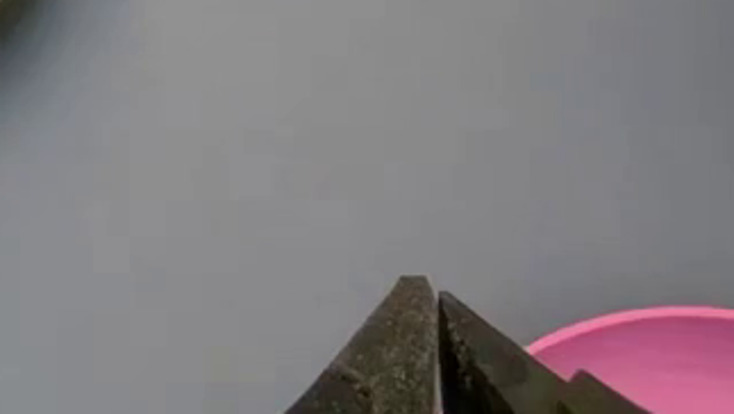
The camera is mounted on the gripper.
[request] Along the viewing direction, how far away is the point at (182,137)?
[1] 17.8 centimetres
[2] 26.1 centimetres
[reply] [2] 26.1 centimetres
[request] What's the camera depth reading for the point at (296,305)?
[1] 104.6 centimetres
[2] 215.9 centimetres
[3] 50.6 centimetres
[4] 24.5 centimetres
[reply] [4] 24.5 centimetres
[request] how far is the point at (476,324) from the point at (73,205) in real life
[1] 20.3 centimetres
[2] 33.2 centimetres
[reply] [1] 20.3 centimetres
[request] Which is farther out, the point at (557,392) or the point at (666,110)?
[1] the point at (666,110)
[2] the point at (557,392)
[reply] [1] the point at (666,110)
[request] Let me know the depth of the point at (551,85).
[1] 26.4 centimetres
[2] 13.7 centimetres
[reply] [1] 26.4 centimetres
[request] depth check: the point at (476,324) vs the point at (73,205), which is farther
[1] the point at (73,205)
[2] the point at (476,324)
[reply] [1] the point at (73,205)
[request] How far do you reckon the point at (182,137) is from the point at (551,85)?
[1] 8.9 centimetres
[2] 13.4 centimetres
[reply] [2] 13.4 centimetres
